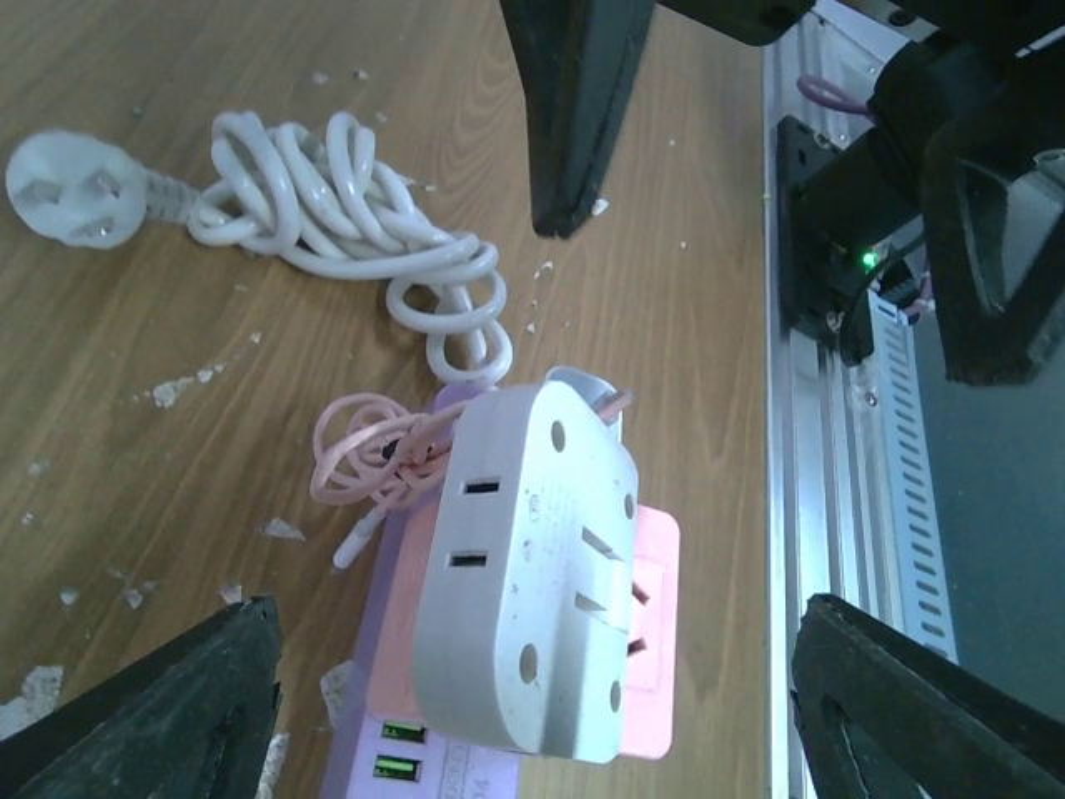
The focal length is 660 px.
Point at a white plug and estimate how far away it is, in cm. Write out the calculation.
Location: (526, 590)
Opposite edges: (513, 749), (540, 385)
Span in the image = sqrt((540 - 513)**2 + (749 - 385)**2) = 365 px
Real span ~ 5.8 cm
Distance from the camera = focal length * real span / span in the image = 660 * 5.8 / 365 = 10.5 cm
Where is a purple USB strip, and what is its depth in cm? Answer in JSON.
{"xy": [456, 769], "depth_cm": 17.9}
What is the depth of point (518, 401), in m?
0.12
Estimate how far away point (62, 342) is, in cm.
20.6
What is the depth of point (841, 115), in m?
0.55
